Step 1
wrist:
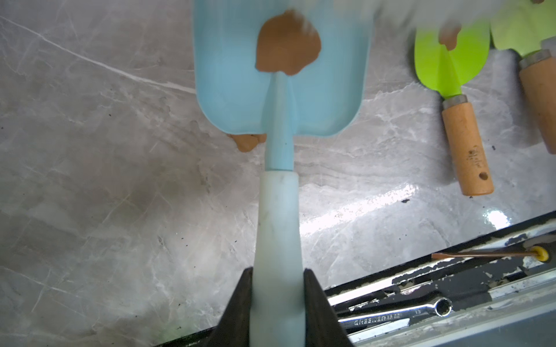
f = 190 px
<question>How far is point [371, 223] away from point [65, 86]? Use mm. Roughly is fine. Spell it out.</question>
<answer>Three hundred sixty-nine millimetres.</answer>
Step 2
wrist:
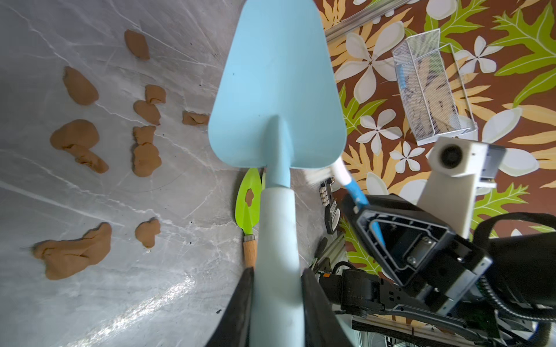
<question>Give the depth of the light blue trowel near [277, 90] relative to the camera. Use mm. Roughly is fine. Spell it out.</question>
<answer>One hundred twelve millimetres.</answer>
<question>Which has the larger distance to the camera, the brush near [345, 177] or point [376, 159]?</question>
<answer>Point [376, 159].</answer>
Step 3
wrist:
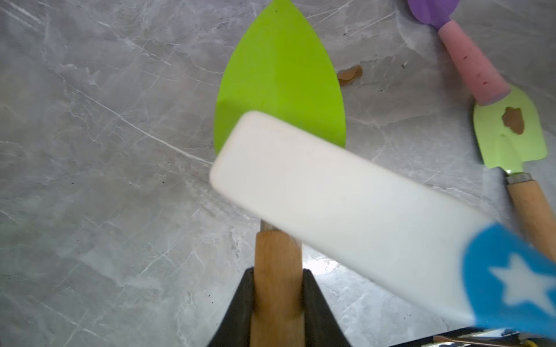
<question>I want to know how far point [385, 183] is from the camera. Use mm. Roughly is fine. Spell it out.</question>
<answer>Sixty-two millimetres.</answer>
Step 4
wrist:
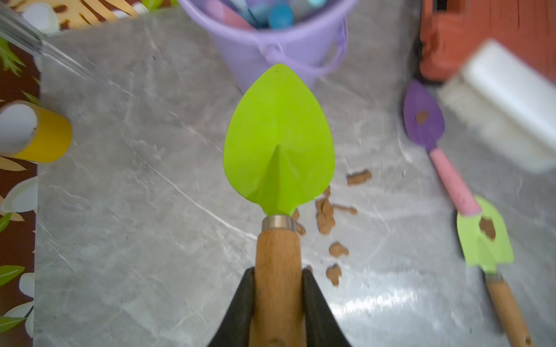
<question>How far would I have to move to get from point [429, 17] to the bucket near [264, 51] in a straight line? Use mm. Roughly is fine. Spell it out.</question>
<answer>Three hundred twenty-four millimetres.</answer>
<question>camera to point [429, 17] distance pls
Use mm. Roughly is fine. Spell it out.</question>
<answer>Three hundred sixteen millimetres.</answer>
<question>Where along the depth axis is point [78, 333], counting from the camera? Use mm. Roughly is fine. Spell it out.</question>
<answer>Three hundred five millimetres.</answer>
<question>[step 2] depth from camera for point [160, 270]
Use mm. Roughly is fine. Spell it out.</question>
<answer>Two hundred fifteen millimetres.</answer>
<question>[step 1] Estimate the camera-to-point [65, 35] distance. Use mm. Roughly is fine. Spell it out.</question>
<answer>Two hundred twelve millimetres.</answer>
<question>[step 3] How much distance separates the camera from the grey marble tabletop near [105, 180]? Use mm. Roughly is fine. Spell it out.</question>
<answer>Two hundred sixty-nine millimetres.</answer>
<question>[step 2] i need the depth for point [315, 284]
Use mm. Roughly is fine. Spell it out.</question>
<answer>Eighty-two millimetres.</answer>
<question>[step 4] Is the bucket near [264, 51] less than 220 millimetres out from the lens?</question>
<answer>Yes.</answer>
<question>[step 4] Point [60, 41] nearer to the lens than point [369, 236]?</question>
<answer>No.</answer>
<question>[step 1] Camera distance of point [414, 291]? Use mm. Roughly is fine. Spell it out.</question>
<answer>Two hundred nineteen millimetres.</answer>
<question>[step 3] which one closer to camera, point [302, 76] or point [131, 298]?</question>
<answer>Point [302, 76].</answer>
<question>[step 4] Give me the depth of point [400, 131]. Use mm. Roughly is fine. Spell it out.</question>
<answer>Three hundred thirty-three millimetres.</answer>
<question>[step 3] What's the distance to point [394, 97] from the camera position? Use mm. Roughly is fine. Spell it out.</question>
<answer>Two hundred forty-five millimetres.</answer>
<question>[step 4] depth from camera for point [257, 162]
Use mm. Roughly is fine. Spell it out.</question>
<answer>One hundred fourteen millimetres.</answer>
